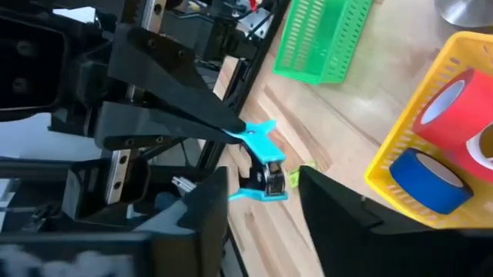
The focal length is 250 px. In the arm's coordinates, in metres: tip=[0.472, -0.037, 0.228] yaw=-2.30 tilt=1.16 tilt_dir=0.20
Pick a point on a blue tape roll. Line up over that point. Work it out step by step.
Blue tape roll: at (424, 177)
Going straight down, the gripper lands at: (269, 181)
Offset right in the image ≈ -0.021 m, ignoring height (the point only appears right of the landing spot because of the viewpoint)
Offset up in the image ≈ 0.009 m
Image right, in the arm's axes = (cos(yaw), sin(yaw)) = (cos(-2.30), sin(-2.30)) = (-0.666, -0.746)
Image up, in the arm's axes = (-sin(yaw), cos(yaw)) = (0.746, -0.666)
Move = offset right * image right + offset up * image up = -0.021 * (-0.666, -0.746) + 0.009 * (0.746, -0.666) = (0.021, 0.010) m
New position = tip + move = (0.472, -0.037) + (0.021, 0.010) = (0.493, -0.027) m
Length of the move = sqrt(0.021^2 + 0.010^2) = 0.023 m
Already lined up (within 0.02 m)? 0.023 >= 0.02, so no
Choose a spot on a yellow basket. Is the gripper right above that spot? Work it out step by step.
Yellow basket: at (466, 53)
Going straight down, the gripper lands at: (269, 181)
Offset right in the image ≈ 0.015 m
Offset up in the image ≈ 0.111 m
Image right, in the arm's axes = (cos(yaw), sin(yaw)) = (cos(-2.30), sin(-2.30)) = (-0.666, -0.746)
Image up, in the arm's axes = (-sin(yaw), cos(yaw)) = (0.746, -0.666)
Move = offset right * image right + offset up * image up = 0.015 * (-0.666, -0.746) + 0.111 * (0.746, -0.666) = (0.073, -0.085) m
New position = tip + move = (0.472, -0.037) + (0.073, -0.085) = (0.545, -0.122) m
Length of the move = sqrt(0.073^2 + (-0.085)^2) = 0.112 m
Lined up (within 0.02 m)? 0.112 >= 0.02, so no
